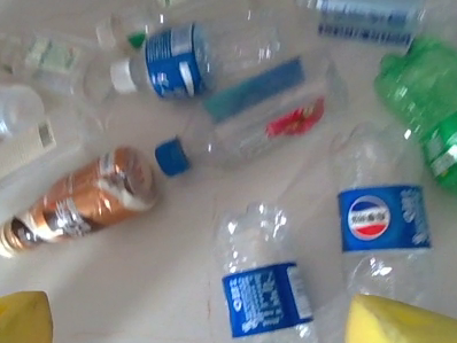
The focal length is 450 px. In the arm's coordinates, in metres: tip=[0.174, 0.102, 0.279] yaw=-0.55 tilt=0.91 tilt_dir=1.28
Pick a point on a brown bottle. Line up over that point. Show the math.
Brown bottle: pixel (75, 203)
Where the gripper would land: (306, 336)
Error right in the image ~ -0.176 m
Error up in the image ~ 0.101 m
Image right, in the arm's axes = (cos(yaw), sin(yaw)) = (cos(-0.55), sin(-0.55)) = (0.853, -0.523)
Image up, in the arm's axes = (-sin(yaw), cos(yaw)) = (0.523, 0.853)
Move = error right * image right + error up * image up = -0.176 * (0.853, -0.523) + 0.101 * (0.523, 0.853) = (-0.097, 0.178) m
Goal = tip + move = (0.174, 0.102) + (-0.097, 0.178) = (0.077, 0.280) m
Length of the move = sqrt((-0.097)**2 + 0.178**2) = 0.203 m
Lined up to begin with (within 0.02 m)? 0.203 >= 0.02, so no
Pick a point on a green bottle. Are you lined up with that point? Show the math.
Green bottle: pixel (454, 137)
Where the gripper would land: (306, 336)
Error right in the image ~ 0.106 m
Error up in the image ~ 0.120 m
Image right, in the arm's axes = (cos(yaw), sin(yaw)) = (cos(-0.55), sin(-0.55)) = (0.853, -0.523)
Image up, in the arm's axes = (-sin(yaw), cos(yaw)) = (0.523, 0.853)
Move = error right * image right + error up * image up = 0.106 * (0.853, -0.523) + 0.120 * (0.523, 0.853) = (0.153, 0.047) m
Goal = tip + move = (0.174, 0.102) + (0.153, 0.047) = (0.327, 0.149) m
Length of the move = sqrt(0.153**2 + 0.047**2) = 0.160 m
Lined up (within 0.02 m)? 0.160 >= 0.02, so no
